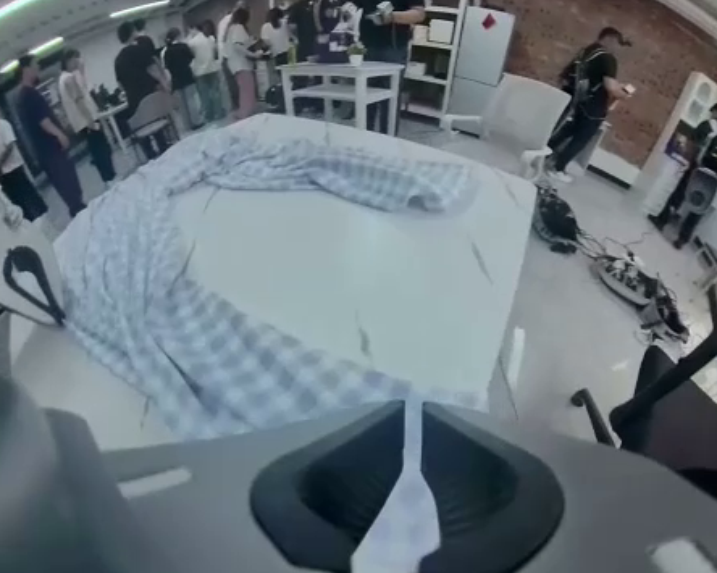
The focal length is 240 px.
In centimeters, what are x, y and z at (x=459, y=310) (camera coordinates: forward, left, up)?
(18.9, -8.3, -2.1)

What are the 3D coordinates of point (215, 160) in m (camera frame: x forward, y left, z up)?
(0.345, 0.230, 0.190)

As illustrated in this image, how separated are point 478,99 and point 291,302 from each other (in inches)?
129.29

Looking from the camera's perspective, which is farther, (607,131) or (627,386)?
(607,131)

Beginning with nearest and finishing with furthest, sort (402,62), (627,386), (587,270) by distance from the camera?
(627,386) → (587,270) → (402,62)

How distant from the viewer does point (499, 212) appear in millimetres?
270

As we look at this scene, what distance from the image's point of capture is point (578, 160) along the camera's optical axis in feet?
6.402

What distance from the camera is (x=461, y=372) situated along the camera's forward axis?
15.7 centimetres

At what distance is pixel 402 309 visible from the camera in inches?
7.68

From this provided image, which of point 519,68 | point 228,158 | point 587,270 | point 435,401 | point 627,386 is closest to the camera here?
point 435,401

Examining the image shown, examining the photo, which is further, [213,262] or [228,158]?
[228,158]

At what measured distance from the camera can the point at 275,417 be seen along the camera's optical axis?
0.496ft

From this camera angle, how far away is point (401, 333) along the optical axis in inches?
7.17

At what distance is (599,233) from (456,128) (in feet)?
7.136

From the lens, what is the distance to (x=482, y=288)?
20.0cm

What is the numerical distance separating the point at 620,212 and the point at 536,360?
2357 mm

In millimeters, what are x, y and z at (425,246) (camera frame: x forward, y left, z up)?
(238, -67, 42)

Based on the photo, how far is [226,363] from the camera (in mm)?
175

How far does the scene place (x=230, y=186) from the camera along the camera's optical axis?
1.102ft

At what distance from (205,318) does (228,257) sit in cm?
7.5

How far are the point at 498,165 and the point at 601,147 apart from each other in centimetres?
279.9

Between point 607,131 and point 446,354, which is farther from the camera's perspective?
point 607,131

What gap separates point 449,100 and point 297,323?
3379 mm
